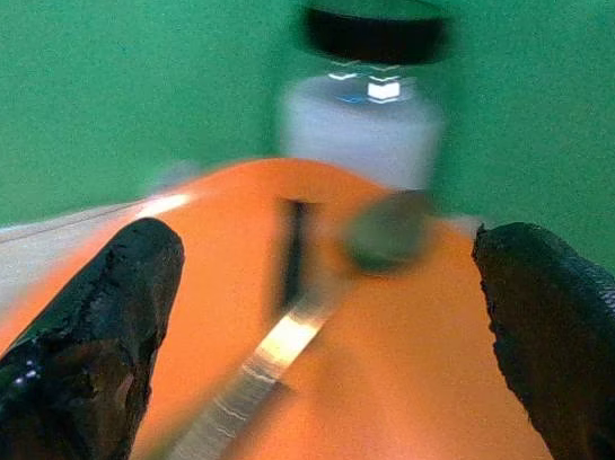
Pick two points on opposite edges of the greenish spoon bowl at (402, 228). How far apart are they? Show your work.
True size ≈ 4.8 cm
Edges: (346, 249), (434, 217)
Size in the image = √((434 - 346)² + (249 - 217)²) = 94 px
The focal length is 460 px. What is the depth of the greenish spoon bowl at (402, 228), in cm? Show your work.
Distance = focal length · true size / size in the image = 460 · 4.8 / 94 = 23.5 cm
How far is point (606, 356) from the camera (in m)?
0.063
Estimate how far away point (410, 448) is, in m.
0.149
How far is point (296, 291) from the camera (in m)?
0.200
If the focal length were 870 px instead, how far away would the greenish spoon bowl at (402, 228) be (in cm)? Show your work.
Distance = focal length · true size / size in the image = 870 · 4.8 / 94 = 44.4 cm
